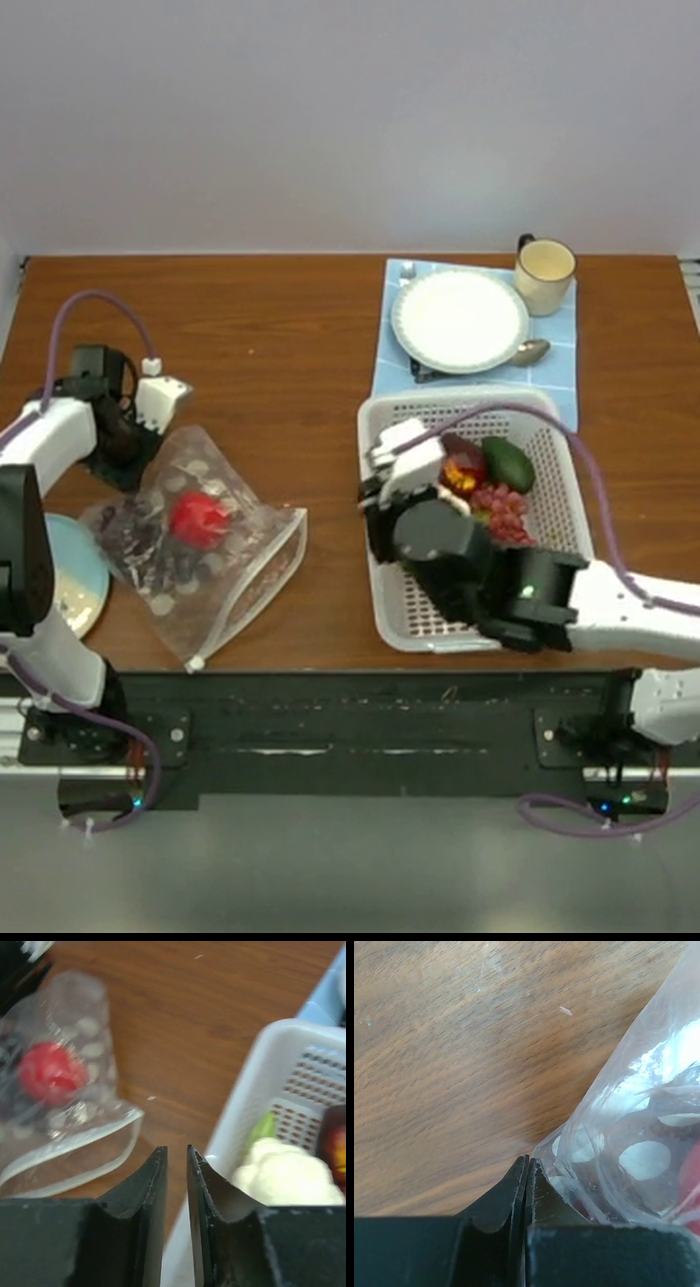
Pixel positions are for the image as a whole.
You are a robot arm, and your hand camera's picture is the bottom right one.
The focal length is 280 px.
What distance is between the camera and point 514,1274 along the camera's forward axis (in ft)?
0.232

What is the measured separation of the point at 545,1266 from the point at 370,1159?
181mm

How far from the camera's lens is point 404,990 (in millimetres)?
129

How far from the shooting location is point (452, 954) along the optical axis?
0.119 m

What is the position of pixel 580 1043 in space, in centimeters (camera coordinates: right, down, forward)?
(2.5, -3.3, 13.1)

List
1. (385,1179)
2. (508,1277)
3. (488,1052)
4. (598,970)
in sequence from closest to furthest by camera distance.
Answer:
(508,1277) < (598,970) < (488,1052) < (385,1179)

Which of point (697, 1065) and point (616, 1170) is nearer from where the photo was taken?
point (697, 1065)

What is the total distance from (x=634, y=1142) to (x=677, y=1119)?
0.023 metres

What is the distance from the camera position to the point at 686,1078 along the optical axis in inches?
4.94

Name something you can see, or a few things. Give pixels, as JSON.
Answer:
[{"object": "film", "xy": [656, 1106]}]

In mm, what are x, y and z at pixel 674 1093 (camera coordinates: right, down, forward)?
(70, -10, 128)

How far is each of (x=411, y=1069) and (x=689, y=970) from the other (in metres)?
0.136

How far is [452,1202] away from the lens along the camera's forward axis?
0.194 m

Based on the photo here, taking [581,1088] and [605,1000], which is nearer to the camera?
[605,1000]

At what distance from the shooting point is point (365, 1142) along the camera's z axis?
0.176m

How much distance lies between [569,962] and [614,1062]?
4.9 cm

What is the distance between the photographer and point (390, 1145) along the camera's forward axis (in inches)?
6.90

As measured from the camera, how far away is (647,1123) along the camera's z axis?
0.442ft
